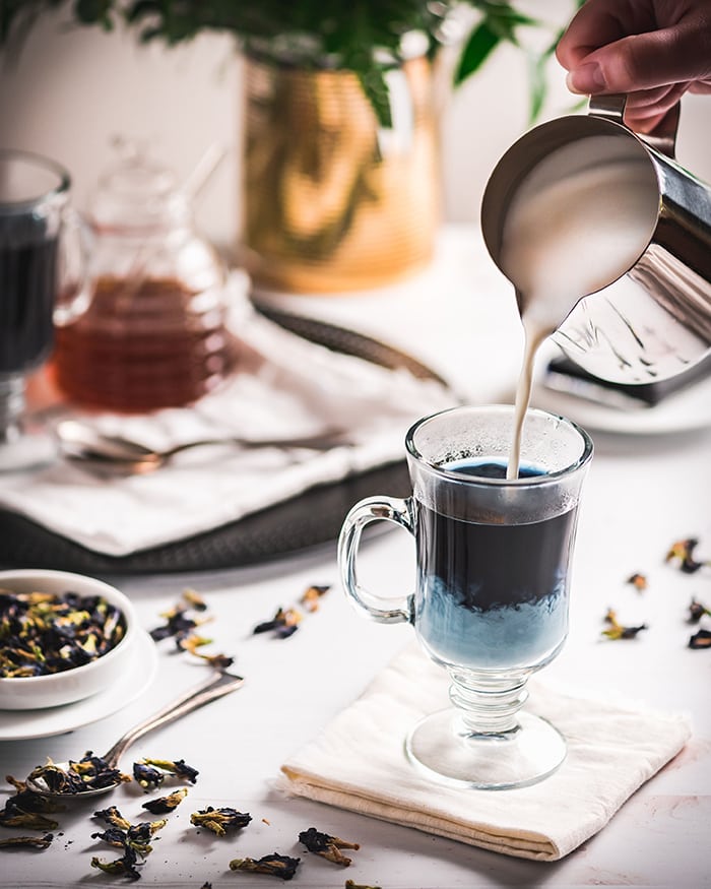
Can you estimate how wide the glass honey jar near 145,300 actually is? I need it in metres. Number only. 0.093
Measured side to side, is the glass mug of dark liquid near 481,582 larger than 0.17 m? no
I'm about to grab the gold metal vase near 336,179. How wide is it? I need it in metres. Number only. 0.137
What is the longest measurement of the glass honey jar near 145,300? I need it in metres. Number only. 0.138
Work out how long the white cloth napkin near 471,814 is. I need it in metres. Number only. 0.151
